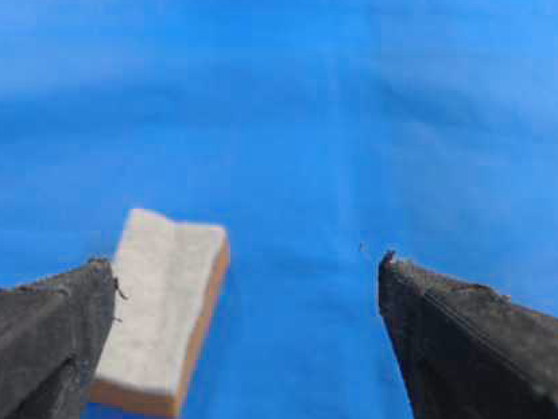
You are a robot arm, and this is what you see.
camera-to-sponge distance - 418 mm
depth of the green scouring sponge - No green scouring sponge visible
